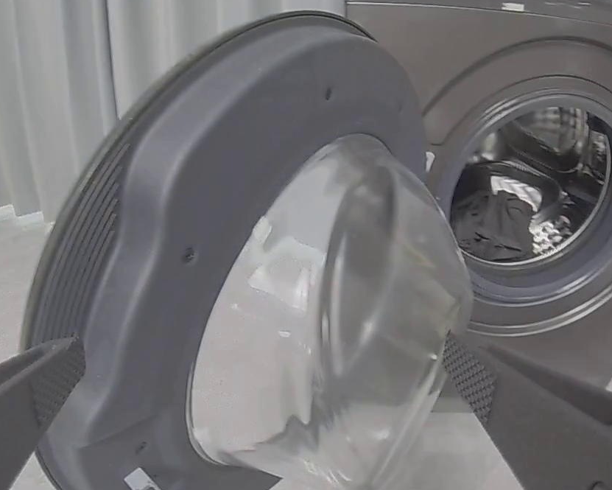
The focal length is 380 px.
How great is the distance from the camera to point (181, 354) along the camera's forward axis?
19.5 cm

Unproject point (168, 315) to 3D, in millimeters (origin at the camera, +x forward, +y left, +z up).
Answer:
(177, 64, -35)

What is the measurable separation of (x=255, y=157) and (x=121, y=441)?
0.17 m

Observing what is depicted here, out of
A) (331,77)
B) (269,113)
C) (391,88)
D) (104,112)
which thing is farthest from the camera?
(104,112)

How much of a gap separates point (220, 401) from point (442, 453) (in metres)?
0.64

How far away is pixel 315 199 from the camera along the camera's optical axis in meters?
0.22

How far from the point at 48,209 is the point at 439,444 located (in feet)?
4.46

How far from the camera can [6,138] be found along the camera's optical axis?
104.6 cm

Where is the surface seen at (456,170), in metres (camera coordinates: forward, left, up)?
(0.486, -0.201, 0.091)

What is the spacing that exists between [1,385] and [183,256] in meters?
0.11

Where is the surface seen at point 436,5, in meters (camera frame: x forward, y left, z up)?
(0.374, -0.160, 0.265)

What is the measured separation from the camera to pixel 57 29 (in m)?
0.83

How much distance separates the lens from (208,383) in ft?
0.70

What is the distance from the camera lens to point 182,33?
0.87 meters

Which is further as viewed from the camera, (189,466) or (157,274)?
(189,466)

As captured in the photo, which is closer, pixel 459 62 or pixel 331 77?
pixel 331 77

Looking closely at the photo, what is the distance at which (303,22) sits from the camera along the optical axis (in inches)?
7.97

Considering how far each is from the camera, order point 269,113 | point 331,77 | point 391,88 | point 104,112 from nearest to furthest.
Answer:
1. point 269,113
2. point 331,77
3. point 391,88
4. point 104,112

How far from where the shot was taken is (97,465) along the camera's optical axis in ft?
0.59

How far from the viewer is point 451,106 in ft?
1.46

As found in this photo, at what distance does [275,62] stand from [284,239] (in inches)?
3.74

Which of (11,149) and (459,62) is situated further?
(11,149)

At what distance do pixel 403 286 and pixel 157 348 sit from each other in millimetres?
159
